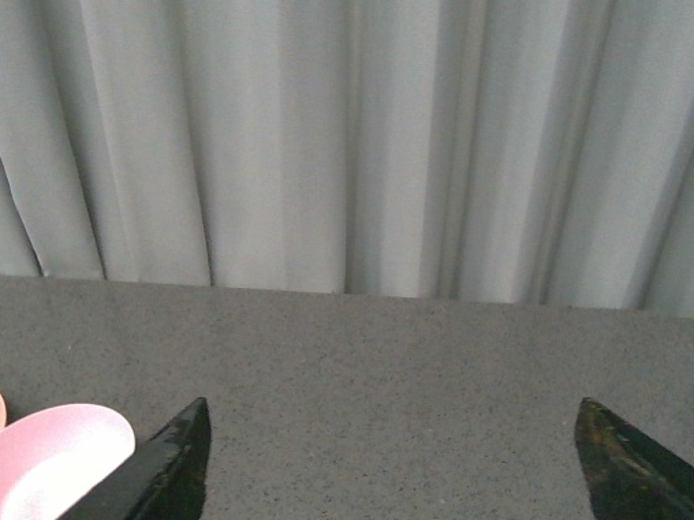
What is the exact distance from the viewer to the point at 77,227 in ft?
2.188

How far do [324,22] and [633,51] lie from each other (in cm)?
32.1

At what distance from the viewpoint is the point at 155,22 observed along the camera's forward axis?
0.548 m

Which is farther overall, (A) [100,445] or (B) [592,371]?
(B) [592,371]

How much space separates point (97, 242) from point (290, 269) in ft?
0.832

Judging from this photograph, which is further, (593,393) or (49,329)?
(49,329)

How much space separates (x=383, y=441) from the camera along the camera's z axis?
1.550ft

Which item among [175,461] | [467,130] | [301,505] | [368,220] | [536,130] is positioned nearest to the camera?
[175,461]

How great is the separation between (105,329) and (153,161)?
0.199 metres

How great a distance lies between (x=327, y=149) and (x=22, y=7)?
336mm

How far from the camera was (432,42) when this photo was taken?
55.6cm

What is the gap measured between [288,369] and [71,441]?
211 millimetres

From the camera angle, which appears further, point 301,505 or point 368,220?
point 368,220

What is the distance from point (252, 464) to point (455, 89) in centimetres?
43.7

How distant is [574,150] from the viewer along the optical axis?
2.137 ft

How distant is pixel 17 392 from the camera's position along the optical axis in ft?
1.708

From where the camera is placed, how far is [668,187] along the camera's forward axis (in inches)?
24.27

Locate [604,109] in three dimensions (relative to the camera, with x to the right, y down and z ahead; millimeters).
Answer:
(288, -168, 619)

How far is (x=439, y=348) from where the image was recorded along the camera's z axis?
594 millimetres

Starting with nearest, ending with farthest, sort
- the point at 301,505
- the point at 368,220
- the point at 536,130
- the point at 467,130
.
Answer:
the point at 301,505 < the point at 536,130 < the point at 467,130 < the point at 368,220

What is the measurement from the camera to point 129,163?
24.06 inches

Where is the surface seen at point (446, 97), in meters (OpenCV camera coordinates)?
(0.106, -0.174, 0.594)

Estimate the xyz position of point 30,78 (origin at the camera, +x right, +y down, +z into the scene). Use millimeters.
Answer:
(-332, -191, 572)
